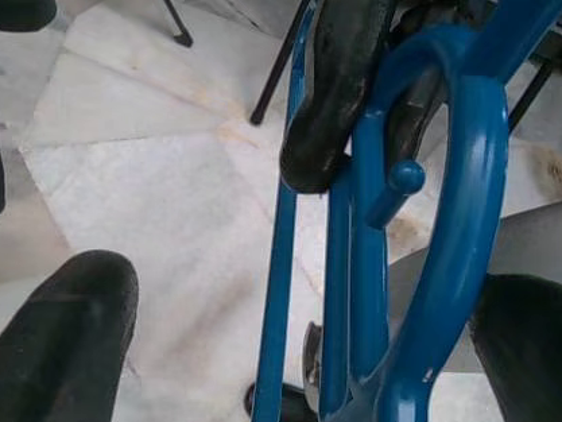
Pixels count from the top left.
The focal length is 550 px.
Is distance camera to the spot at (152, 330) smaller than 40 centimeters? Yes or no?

No.

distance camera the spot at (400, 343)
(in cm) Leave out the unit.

8.7

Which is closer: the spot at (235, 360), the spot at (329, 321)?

spot at (329, 321)

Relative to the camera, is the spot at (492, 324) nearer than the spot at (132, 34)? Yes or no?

Yes.

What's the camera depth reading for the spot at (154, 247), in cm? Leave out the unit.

88.1

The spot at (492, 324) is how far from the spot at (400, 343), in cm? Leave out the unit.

1.4

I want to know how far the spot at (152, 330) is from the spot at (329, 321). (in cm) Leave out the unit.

72.3

